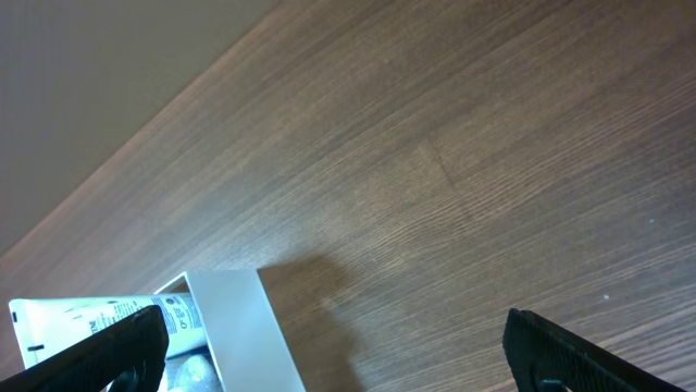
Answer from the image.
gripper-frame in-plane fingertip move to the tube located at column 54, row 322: 197 millimetres left and 106 millimetres down
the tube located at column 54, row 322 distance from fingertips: 247 millimetres
